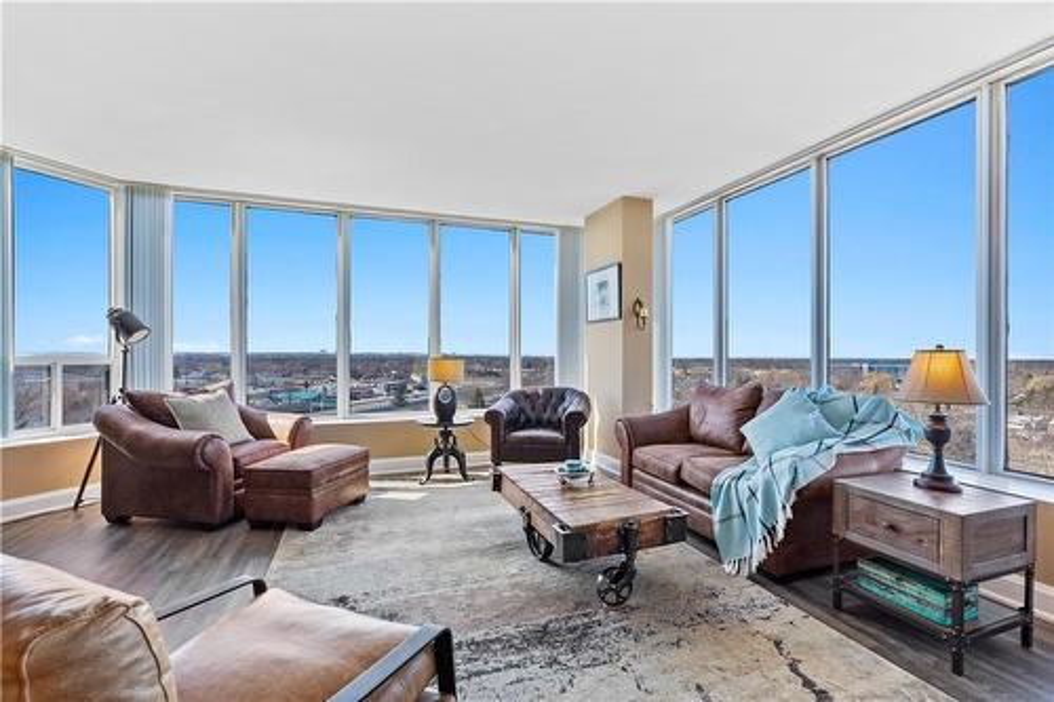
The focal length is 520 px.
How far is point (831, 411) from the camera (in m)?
3.182
